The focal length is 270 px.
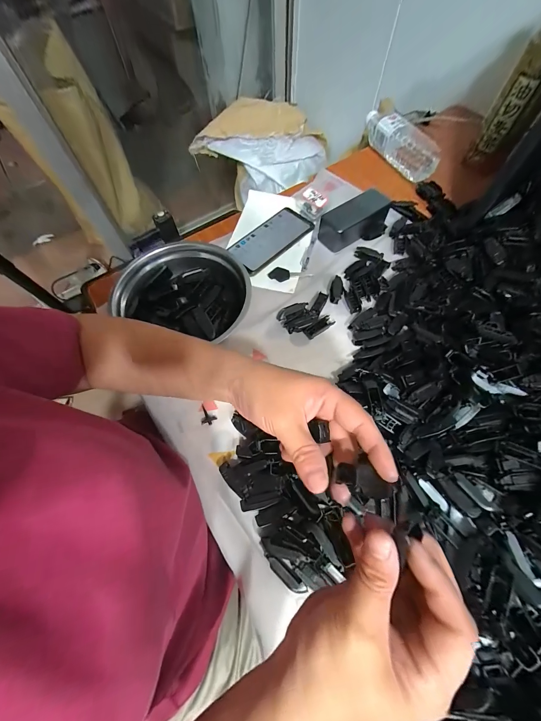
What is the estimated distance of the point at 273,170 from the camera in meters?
0.997

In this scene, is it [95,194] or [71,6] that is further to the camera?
[71,6]

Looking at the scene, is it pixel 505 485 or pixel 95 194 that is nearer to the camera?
pixel 505 485

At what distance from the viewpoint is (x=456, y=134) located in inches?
22.10

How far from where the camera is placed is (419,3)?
67.4 centimetres

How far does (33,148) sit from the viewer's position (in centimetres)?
83.9

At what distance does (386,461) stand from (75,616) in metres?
0.200

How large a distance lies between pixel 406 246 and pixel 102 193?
109.1cm

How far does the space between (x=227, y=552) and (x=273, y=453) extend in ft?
0.416

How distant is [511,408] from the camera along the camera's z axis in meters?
0.307

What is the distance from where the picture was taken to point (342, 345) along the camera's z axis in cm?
42.1

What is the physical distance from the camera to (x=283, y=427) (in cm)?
19.1

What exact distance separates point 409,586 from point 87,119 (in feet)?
4.223

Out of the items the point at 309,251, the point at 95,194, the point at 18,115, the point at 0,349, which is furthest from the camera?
the point at 95,194

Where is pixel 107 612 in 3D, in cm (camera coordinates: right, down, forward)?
(-9.7, 15.0, 16.1)

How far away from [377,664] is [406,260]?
502 mm

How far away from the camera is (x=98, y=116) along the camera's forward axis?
0.925 metres

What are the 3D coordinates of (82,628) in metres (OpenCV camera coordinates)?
(-0.104, 0.148, 0.149)

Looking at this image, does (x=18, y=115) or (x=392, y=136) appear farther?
(x=18, y=115)

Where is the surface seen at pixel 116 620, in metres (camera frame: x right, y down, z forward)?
(-0.092, 0.157, 0.163)

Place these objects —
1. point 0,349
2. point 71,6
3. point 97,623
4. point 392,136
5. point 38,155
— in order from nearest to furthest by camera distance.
point 97,623
point 0,349
point 392,136
point 38,155
point 71,6

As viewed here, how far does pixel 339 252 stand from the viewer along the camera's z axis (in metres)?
0.496

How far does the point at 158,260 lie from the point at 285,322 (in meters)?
0.232
